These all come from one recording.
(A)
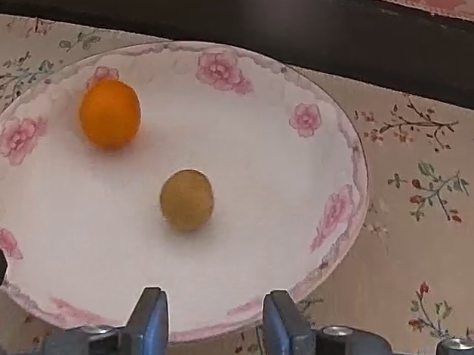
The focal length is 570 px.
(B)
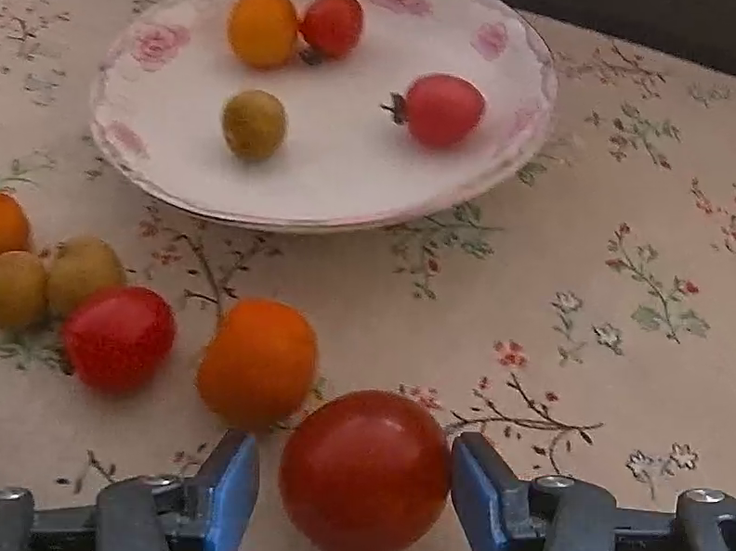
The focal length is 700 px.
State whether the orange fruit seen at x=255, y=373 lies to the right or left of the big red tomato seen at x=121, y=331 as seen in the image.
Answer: right
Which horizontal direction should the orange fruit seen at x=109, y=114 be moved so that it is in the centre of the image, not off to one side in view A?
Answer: right
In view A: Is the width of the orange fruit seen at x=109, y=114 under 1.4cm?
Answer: no
